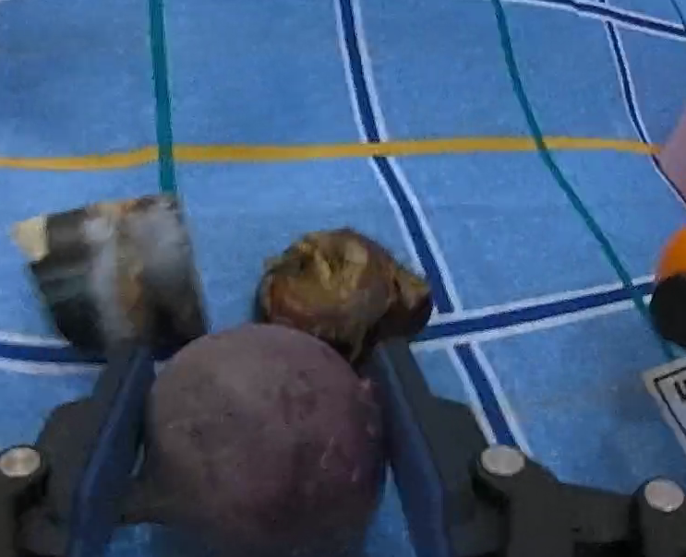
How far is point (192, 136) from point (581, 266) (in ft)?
0.484

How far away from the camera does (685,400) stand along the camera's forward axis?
0.164m

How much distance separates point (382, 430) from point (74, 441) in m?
0.055

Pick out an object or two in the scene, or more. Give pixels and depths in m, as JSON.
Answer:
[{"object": "brown shrivelled fruit", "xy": [342, 288], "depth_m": 0.138}, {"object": "blue checked cloth", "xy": [277, 80], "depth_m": 0.204}, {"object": "round purple fruit", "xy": [268, 449], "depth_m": 0.089}]

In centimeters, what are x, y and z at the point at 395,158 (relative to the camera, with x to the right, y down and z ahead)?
(2.0, -4.5, 21.1)

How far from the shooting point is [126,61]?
18.6 cm

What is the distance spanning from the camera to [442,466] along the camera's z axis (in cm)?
8.3

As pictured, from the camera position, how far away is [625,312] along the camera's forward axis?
0.184 m

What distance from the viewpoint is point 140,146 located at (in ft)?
0.600

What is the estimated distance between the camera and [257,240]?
0.173 metres

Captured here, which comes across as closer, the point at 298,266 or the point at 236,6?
the point at 298,266

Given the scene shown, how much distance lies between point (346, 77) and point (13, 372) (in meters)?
0.163

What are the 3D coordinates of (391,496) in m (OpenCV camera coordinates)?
(0.013, 0.053, 0.131)

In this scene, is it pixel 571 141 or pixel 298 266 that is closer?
pixel 298 266

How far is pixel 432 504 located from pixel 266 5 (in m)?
0.195

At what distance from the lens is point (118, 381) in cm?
9.6

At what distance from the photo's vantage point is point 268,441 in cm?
9.0

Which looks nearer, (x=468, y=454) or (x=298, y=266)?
(x=468, y=454)
